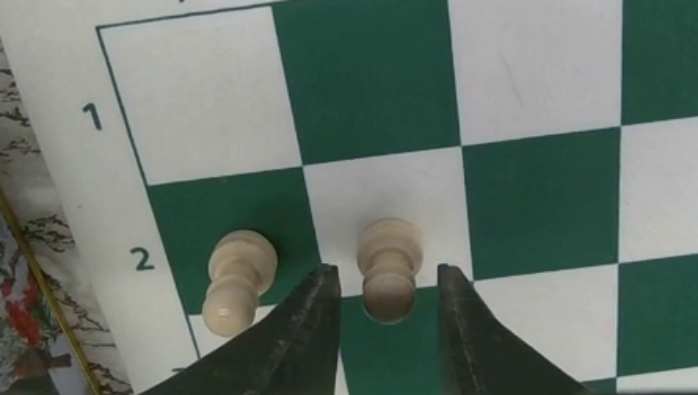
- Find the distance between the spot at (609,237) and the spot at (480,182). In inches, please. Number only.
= 1.4
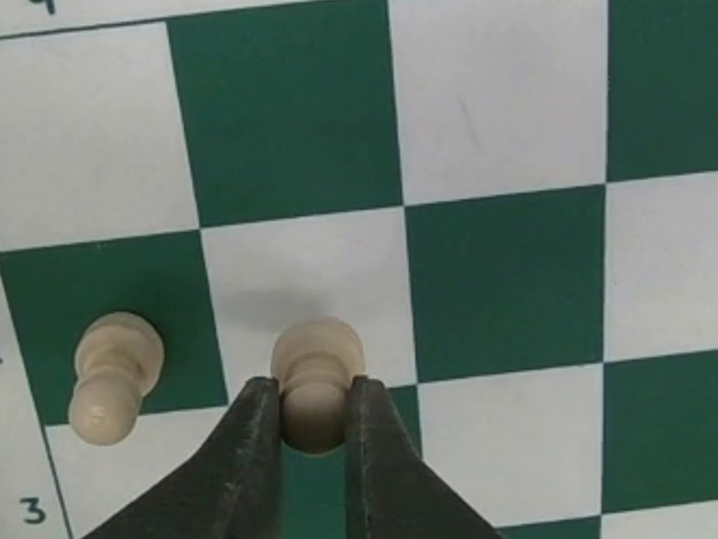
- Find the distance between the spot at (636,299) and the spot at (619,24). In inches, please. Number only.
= 2.1
